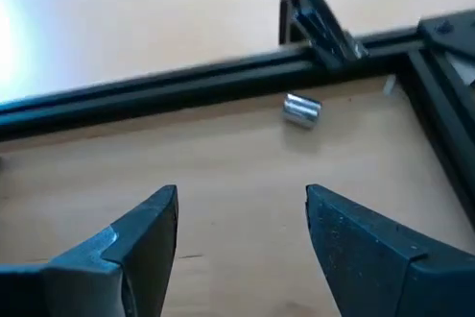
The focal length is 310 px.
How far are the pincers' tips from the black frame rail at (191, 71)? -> Straight-line range from the fingertips to the black frame rail at (191, 71): 122 mm.
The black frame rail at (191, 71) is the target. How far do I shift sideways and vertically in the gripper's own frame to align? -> In the gripper frame, pointing the fingers straight at the black frame rail at (191, 71) calls for a shift of 26 mm left and 28 mm up.
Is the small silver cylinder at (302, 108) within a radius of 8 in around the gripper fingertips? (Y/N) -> Y
